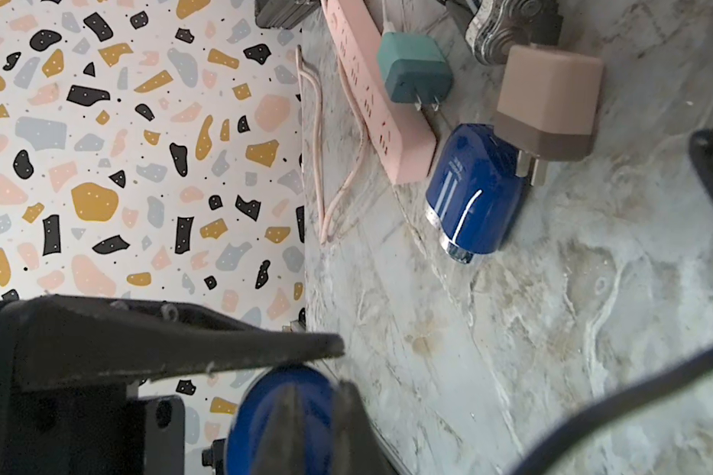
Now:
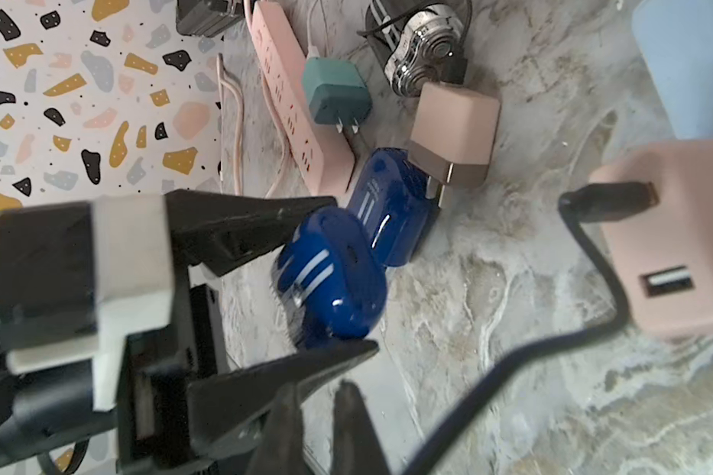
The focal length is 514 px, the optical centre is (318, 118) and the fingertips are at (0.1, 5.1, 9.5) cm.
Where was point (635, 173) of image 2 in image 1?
out of view
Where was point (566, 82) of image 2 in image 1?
[690, 29]
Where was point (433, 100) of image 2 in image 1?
[522, 64]
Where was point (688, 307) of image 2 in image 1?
out of view
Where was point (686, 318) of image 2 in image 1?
out of view
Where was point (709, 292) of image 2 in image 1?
out of view
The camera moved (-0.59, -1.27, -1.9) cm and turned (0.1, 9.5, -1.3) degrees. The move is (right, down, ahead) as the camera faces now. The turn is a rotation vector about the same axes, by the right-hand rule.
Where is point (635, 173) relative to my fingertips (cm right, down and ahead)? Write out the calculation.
In image 1: out of view, so can't triangulate
Depth ≈ 12.4 cm
Right of the camera = (x - centre x) × depth / focal length = (635 - 318) × 12.4 / 514 = 7.6 cm
Down from the camera = (y - centre y) × depth / focal length = (173 - 118) × 12.4 / 514 = 1.3 cm
From the fingertips = (right, down, depth) - fingertips = (7.6, 1.3, 12.4) - (0.1, 5.1, 9.5) = (7.5, -3.8, 2.9) cm
Would closing now pinch that exact spot? no
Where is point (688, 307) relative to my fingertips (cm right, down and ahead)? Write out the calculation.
In image 1: out of view, so can't triangulate
Depth ≈ 11.4 cm
Right of the camera ≈ 8.2 cm
Down from the camera ≈ 3.9 cm
From the fingertips = (right, down, depth) - fingertips = (8.2, 3.9, 11.4) - (0.1, 5.1, 9.5) = (8.1, -1.2, 1.9) cm
Would closing now pinch that exact spot? no
